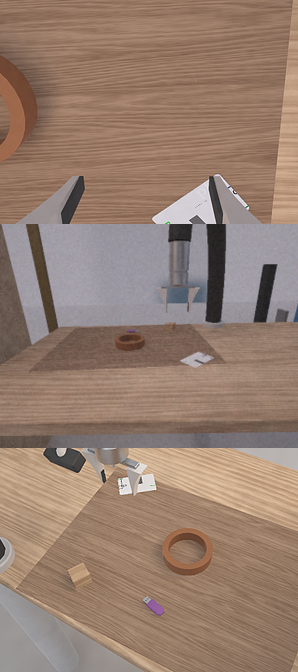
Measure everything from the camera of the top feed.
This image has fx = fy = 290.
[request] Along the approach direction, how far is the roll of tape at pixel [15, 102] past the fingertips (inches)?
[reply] 3.4 in
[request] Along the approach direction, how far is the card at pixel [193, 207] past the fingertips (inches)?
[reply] 4.4 in
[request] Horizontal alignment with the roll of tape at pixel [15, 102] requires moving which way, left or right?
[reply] Left
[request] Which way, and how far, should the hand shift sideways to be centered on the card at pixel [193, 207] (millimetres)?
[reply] 38 mm right
